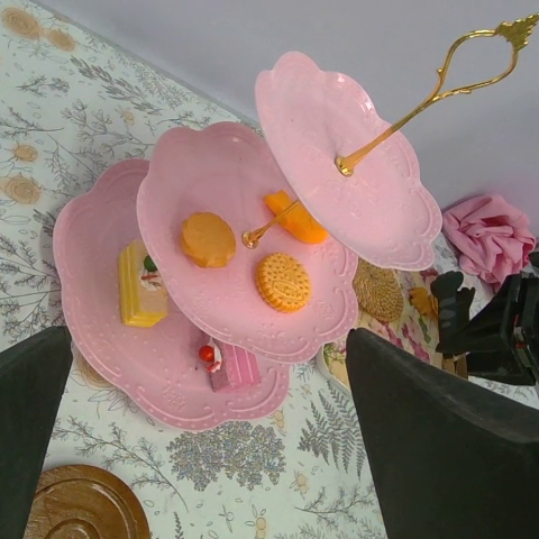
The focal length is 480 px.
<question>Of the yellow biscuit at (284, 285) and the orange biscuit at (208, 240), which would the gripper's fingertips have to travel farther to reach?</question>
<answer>The yellow biscuit.</answer>
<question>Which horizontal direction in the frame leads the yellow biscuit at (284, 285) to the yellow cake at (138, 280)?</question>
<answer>Left.</answer>
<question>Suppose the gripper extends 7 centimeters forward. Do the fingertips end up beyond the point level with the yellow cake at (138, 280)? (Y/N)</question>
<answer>N.</answer>
